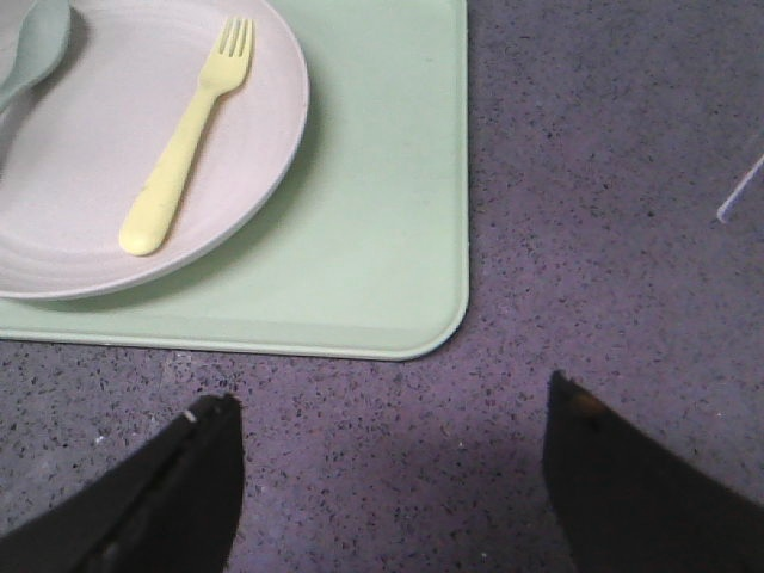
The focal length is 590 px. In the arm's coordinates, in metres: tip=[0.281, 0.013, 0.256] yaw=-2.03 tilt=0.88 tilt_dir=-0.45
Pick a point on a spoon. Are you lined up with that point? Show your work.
Spoon: pixel (43, 36)
Going straight down, the gripper lands at: (401, 527)
Offset right in the picture ~ -0.197 m
Offset up in the picture ~ 0.263 m
Picture right, in the arm's axes = (cos(yaw), sin(yaw)) = (cos(-2.03), sin(-2.03)) = (-0.443, -0.896)
Picture up, in the arm's axes = (-sin(yaw), cos(yaw)) = (0.896, -0.443)
Move = offset right * picture right + offset up * picture up = -0.197 * (-0.443, -0.896) + 0.263 * (0.896, -0.443) = (0.323, 0.060) m
Goal = tip + move = (0.281, 0.013) + (0.323, 0.060) = (0.604, 0.073) m
Distance to move = sqrt(0.323**2 + 0.060**2) = 0.329 m
Lined up (within 0.02 m)? 0.329 >= 0.02, so no
